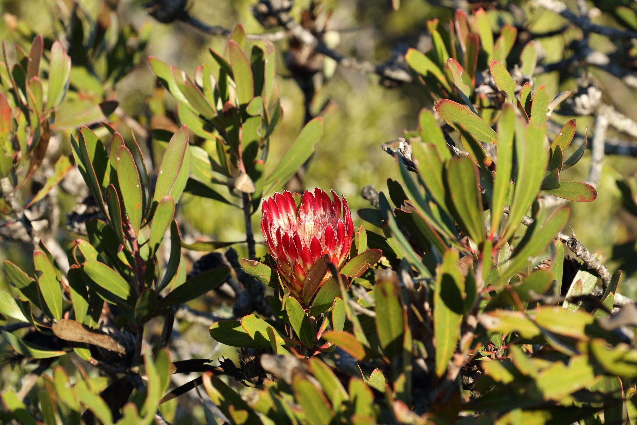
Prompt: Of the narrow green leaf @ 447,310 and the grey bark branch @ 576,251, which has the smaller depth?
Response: The narrow green leaf

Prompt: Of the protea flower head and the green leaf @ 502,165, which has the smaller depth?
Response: The green leaf

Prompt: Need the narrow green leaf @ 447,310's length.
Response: 3.0 inches

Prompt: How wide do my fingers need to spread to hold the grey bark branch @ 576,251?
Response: 0.4 inches

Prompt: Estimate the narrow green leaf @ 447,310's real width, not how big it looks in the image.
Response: 0.6 inches

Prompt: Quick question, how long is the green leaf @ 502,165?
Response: 3.0 inches

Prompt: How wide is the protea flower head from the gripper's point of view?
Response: 2.9 inches

